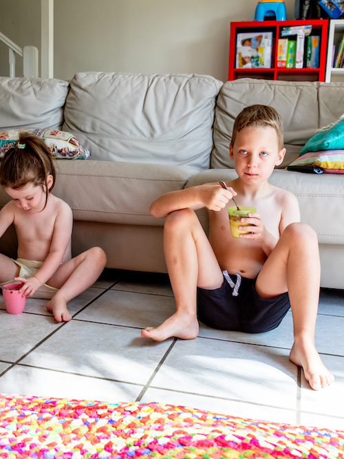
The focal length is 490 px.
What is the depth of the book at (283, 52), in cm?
410.2
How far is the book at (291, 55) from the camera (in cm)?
410.5
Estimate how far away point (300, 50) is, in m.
4.07
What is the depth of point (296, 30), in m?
4.04
